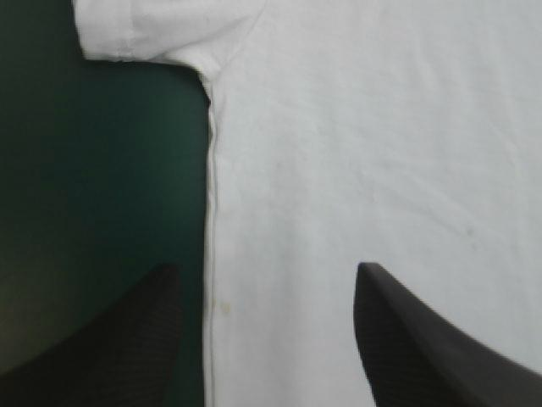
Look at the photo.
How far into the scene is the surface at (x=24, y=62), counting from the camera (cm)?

19.4 cm

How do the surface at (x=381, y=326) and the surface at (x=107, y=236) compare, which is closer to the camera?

The surface at (x=381, y=326)

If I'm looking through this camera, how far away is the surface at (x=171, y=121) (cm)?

19.9 cm

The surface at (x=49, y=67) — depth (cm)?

19.5 cm

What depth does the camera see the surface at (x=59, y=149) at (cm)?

19.1 cm

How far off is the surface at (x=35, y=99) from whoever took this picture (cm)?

19.2 cm

